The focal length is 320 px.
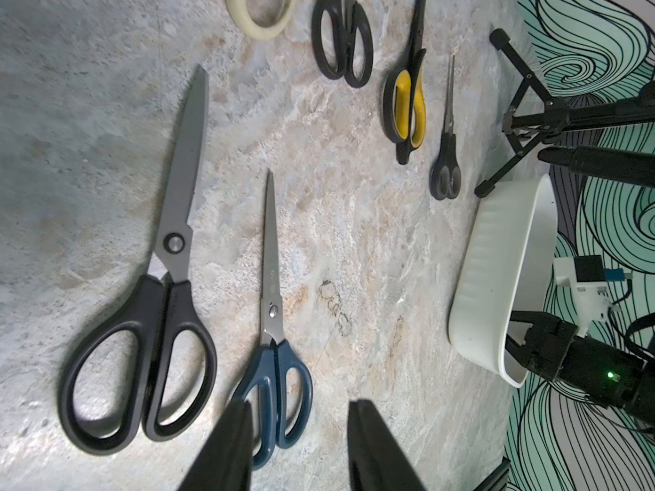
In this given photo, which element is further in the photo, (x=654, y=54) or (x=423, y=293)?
(x=654, y=54)

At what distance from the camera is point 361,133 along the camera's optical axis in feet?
0.817

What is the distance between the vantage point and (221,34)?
157 millimetres

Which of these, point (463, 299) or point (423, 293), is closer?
point (423, 293)

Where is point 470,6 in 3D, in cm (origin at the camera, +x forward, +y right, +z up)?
(36.3, 15.8, 25.1)

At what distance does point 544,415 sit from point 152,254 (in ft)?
2.820

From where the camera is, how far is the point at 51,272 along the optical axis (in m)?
0.118

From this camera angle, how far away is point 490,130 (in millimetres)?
447

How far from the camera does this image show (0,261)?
107mm

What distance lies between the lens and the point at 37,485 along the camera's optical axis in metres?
0.123

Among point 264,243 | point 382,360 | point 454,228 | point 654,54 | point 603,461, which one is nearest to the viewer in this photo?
point 264,243

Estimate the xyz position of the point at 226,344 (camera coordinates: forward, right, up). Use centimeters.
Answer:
(18.2, -6.0, -5.4)

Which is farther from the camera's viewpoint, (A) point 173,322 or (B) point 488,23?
(B) point 488,23

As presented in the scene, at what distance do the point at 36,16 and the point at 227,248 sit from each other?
118mm

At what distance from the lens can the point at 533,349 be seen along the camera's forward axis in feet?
1.342

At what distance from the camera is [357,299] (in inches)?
10.61

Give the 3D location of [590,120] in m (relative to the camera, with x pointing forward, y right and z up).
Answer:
(0.396, 0.306, 0.138)

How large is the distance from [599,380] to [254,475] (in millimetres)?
375

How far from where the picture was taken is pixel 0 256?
0.350ft

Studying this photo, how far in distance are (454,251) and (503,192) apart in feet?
0.316

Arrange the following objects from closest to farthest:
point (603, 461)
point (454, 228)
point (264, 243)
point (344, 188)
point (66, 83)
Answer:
point (66, 83), point (264, 243), point (344, 188), point (454, 228), point (603, 461)

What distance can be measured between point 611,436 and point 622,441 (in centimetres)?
1.5

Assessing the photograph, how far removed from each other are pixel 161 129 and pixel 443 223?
0.313 m
